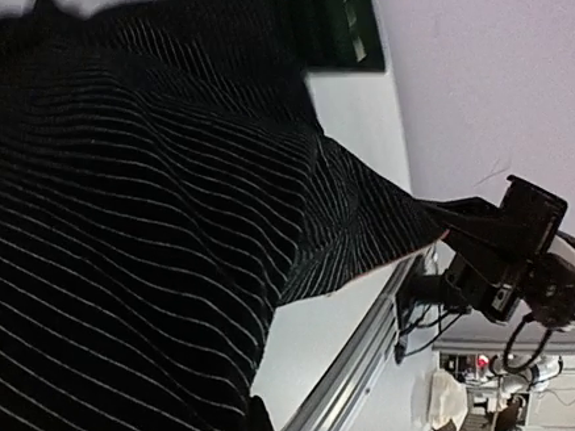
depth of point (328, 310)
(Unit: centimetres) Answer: Approx. 56.9 cm
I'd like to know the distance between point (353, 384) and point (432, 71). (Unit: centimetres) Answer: Approx. 64.6 cm
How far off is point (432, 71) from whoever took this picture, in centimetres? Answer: Approx. 89.3 cm
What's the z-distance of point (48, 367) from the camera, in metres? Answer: Approx. 0.086 m
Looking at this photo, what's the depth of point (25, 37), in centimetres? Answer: Approx. 21.0 cm
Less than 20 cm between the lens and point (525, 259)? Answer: No
